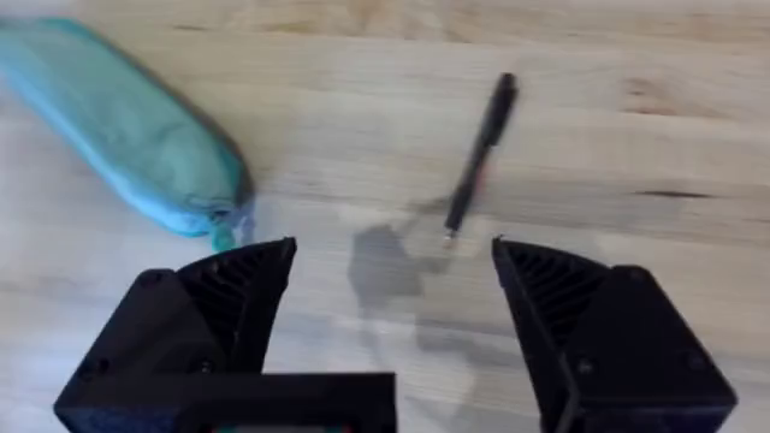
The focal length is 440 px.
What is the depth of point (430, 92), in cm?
35.3
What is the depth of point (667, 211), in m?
0.334
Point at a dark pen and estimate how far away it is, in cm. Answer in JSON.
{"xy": [507, 89], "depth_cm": 33.6}
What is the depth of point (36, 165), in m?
0.388
